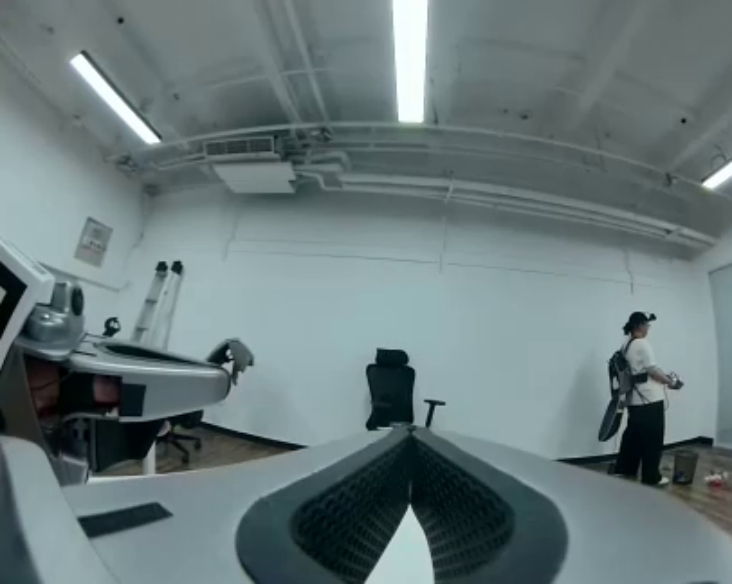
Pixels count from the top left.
Operator: How far is the person at (640, 397) from me, looking through this camera (m)?
Robot: 1.46 m
Operator: What's the depth of the spot at (352, 96) in this frame (m)?
Robot: 2.36 m
Operator: Where along the depth axis is the spot at (485, 168), counting from the camera (m)?
Robot: 2.70 m
Operator: distance camera the spot at (420, 366)
Answer in m.
Robot: 2.47 m
Operator: What depth would a depth sensor at the camera report for the spot at (630, 100) (m)?
Robot: 1.58 m
Operator: Say the depth of the spot at (402, 269). Answer in m.
Robot: 2.72 m
